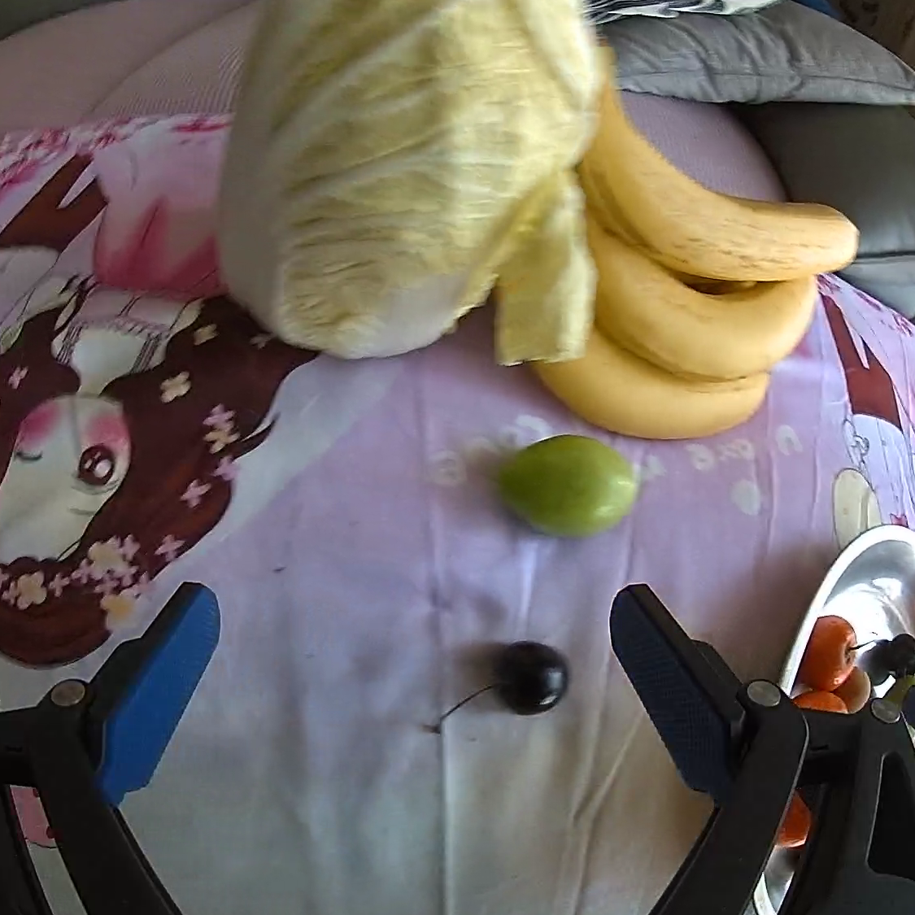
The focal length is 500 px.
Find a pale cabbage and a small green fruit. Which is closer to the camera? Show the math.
Pale cabbage: pixel (407, 168), depth ≈ 10.3 cm
Small green fruit: pixel (567, 485), depth ≈ 17.1 cm
Depths: 10.3 < 17.1
Closer to the camera: pale cabbage
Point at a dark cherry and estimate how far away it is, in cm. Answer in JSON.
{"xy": [534, 677], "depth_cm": 15.4}
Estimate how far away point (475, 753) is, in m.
0.155
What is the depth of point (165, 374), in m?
0.202
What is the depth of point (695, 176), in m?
0.326
